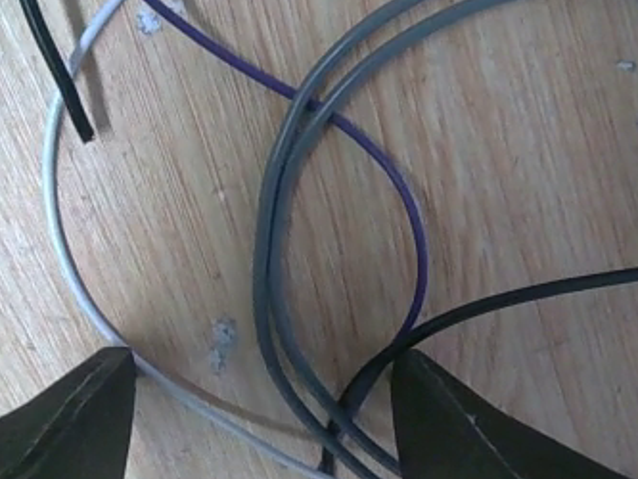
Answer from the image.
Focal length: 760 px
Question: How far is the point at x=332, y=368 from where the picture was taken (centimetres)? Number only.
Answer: 15.4

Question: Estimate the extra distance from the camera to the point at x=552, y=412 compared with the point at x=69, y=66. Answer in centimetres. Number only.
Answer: 2.7

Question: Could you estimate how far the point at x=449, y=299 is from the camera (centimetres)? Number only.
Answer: 15.0

